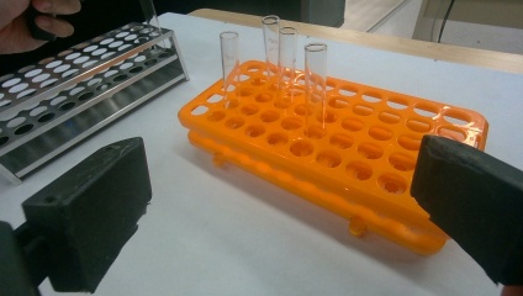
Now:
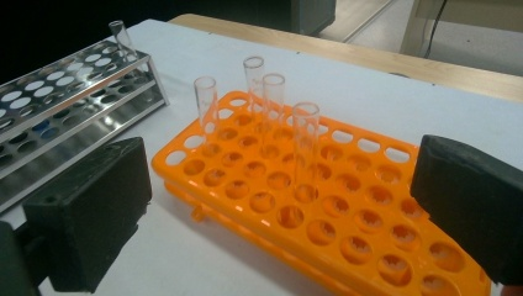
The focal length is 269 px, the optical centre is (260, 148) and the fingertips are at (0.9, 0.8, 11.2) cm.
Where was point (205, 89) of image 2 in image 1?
[228, 39]
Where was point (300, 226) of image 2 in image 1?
[310, 154]
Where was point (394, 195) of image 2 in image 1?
[393, 132]
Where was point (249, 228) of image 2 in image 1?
[266, 162]
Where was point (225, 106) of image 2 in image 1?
[243, 72]
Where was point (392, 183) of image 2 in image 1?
[392, 124]
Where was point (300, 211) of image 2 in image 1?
[311, 145]
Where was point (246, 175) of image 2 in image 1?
[261, 121]
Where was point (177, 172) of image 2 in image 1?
[201, 120]
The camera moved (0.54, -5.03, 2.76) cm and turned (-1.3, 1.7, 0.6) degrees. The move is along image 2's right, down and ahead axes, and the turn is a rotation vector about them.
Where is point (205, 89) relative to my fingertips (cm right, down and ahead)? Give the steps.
Same point in image 1: (228, 39)
Lens distortion: small
With the camera's turn undone = (228, 39) rotated by (1.3, -1.7, -0.6) degrees = (218, 32)
Disparity in y = 32 - 89 = -57 px
Pixels from centre = 32 - 148 = -116 px
Depth = (focal length × move down - pixels from centre × move ahead) / disparity = (269 × (-5.03) - (-116) × 2.76) / (-57) = (-1353.07 - (-320.16)) / (-57) = -1032.91 / (-57) = 18.1 cm
Right of the camera = (x - centre x) × depth / focal length = (205 - 260) × 18.1 / 269 = -3.7 cm
Down from the camera = (y - centre y) × depth / focal length = (89 - 148) × 18.1 / 269 = -4.0 cm
Offset = (right, down, depth) - fingertips = (-3.7, -4.0, 18.1) - (0.9, 0.8, 11.2) = (-4.6, -4.8, 6.9) cm
If I closed now, would that point be between the fingertips? no
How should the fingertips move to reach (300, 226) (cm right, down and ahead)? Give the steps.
Same point in image 1: (310, 154)
Lens distortion: small
With the camera's turn undone = (310, 154) rotated by (1.3, -1.7, -0.6) degrees = (302, 147)
Disparity in y = 147 - 226 = -79 px
Pixels from centre = 147 - 148 = -1 px
Depth = (focal length × move down - pixels from centre × move ahead) / disparity = (269 × (-5.03) - (-1) × 2.76) / (-79) = (-1353.07 - (-2.76)) / (-79) = -1350.31 / (-79) = 17.1 cm
Right of the camera = (x - centre x) × depth / focal length = (300 - 260) × 17.1 / 269 = 2.5 cm
Down from the camera = (y - centre y) × depth / focal length = (226 - 148) × 17.1 / 269 = 5.0 cm
Offset = (right, down, depth) - fingertips = (2.5, 5.0, 17.1) - (0.9, 0.8, 11.2) = (1.6, 4.2, 5.9) cm
If I closed now, would that point be between the fingertips? no
